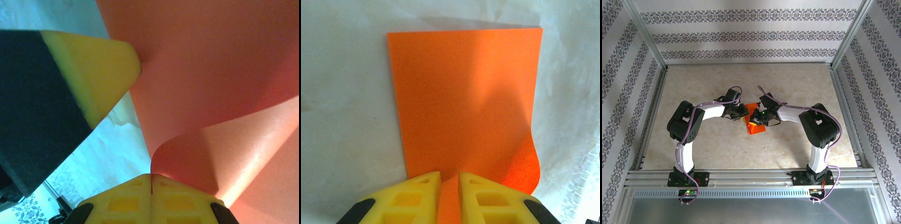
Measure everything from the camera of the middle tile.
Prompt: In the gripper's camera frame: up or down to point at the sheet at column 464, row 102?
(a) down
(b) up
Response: b

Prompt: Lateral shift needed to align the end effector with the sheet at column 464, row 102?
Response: 0.7 cm right.

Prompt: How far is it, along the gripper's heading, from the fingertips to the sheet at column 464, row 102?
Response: 1.4 cm.

